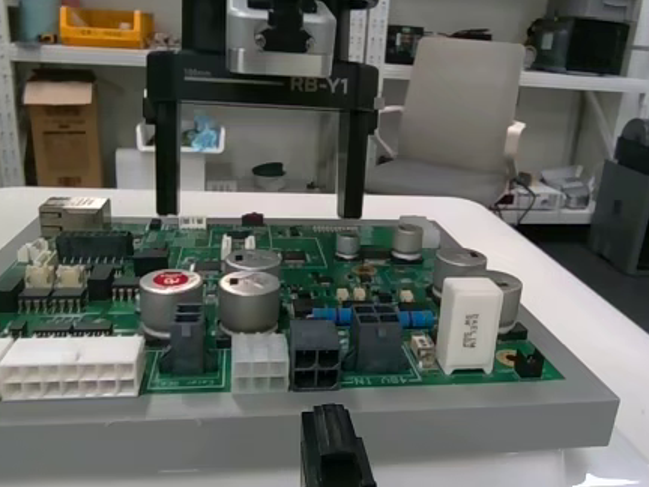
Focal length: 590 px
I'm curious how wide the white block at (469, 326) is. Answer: 1.6 centimetres
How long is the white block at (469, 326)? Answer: 2.6 centimetres
